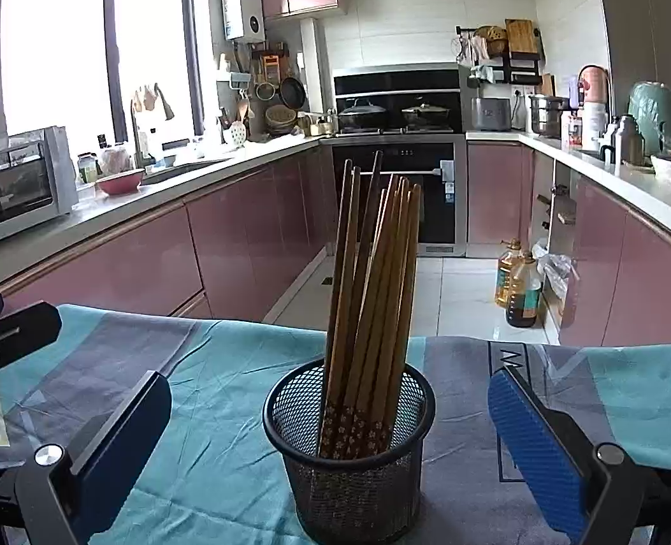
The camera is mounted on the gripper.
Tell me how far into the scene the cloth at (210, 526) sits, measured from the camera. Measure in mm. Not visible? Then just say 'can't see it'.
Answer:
206 millimeters
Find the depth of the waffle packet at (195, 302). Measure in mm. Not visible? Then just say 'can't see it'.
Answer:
can't see it
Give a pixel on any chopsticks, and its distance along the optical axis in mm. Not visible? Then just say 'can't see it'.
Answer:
(373, 283), 222 millimeters
